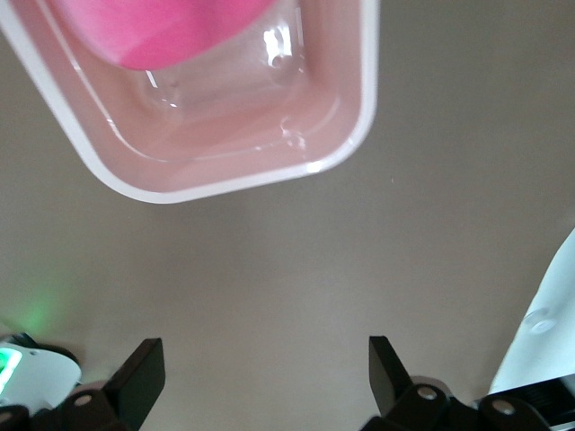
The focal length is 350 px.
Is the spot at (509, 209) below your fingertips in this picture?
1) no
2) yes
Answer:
1
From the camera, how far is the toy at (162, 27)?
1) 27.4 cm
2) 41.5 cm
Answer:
1
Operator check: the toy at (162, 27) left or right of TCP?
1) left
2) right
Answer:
1
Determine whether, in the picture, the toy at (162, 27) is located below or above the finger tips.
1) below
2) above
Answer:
2
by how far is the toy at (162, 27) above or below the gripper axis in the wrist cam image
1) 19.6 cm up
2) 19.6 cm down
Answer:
1
